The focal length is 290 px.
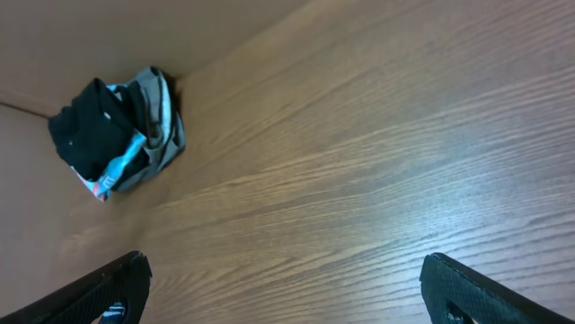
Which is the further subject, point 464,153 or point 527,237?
point 464,153

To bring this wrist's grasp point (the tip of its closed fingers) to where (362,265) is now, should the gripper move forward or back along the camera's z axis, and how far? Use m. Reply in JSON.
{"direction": "forward", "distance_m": 0.295}

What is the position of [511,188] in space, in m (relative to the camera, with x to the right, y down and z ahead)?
(0.260, 0.032, 0.331)

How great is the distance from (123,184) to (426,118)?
712 mm

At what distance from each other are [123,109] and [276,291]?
1.723 feet

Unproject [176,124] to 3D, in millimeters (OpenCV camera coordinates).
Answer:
(-271, -90, 727)

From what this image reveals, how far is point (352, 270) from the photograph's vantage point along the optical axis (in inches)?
15.49

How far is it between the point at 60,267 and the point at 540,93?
1131 millimetres

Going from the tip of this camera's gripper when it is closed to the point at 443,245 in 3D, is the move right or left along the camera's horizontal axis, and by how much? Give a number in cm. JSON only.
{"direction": "right", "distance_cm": 19.0}

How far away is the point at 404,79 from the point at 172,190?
531 millimetres

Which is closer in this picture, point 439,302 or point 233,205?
point 439,302

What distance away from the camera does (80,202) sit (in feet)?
2.966

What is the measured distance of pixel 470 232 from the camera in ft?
1.106

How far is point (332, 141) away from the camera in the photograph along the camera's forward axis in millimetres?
484

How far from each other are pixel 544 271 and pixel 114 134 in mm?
740

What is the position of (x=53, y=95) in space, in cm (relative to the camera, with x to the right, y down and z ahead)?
(-67.3, -18.8, 83.8)

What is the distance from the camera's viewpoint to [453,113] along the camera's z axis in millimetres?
395

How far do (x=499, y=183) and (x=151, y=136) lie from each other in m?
0.671

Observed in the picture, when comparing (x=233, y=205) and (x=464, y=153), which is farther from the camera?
(x=233, y=205)

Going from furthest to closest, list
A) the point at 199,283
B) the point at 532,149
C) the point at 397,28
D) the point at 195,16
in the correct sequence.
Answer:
the point at 195,16
the point at 199,283
the point at 397,28
the point at 532,149

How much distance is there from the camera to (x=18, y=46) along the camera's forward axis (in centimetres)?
67.5

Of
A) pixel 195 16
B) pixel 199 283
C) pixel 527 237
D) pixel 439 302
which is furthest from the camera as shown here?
pixel 195 16

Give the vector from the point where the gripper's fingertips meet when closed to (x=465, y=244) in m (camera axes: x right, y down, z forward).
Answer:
(0.210, 0.062, 0.241)

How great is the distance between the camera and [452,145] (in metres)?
0.381

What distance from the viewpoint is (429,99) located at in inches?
16.55

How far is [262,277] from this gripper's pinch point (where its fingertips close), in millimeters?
400

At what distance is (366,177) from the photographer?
431 mm
